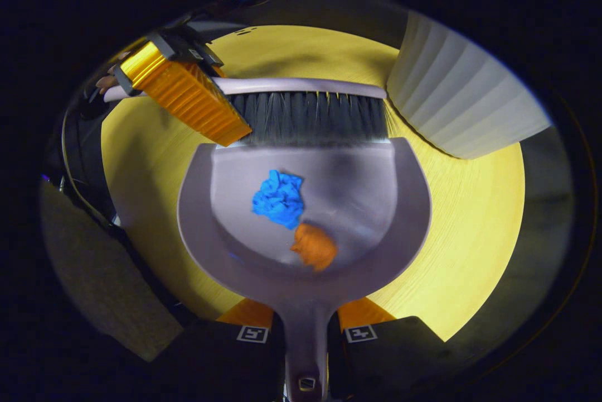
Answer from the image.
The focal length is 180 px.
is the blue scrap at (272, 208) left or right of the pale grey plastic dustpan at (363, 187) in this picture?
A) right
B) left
B
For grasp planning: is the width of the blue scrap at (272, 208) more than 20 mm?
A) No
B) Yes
B
